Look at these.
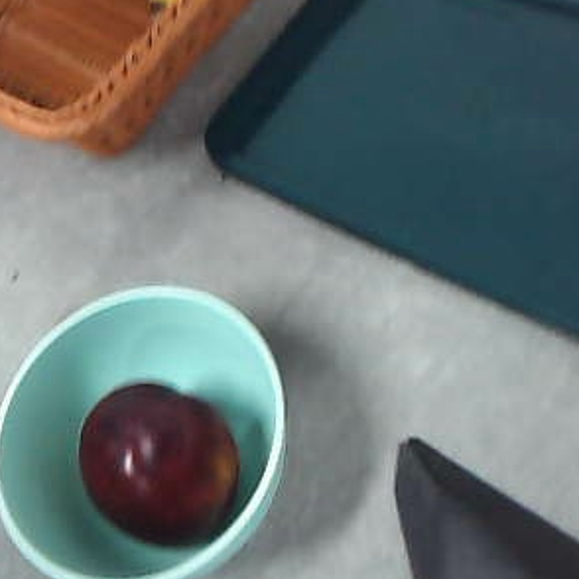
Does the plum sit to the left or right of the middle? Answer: Left
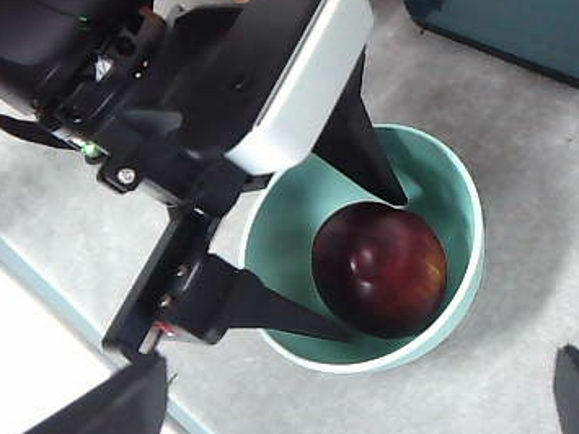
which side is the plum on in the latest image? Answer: Right
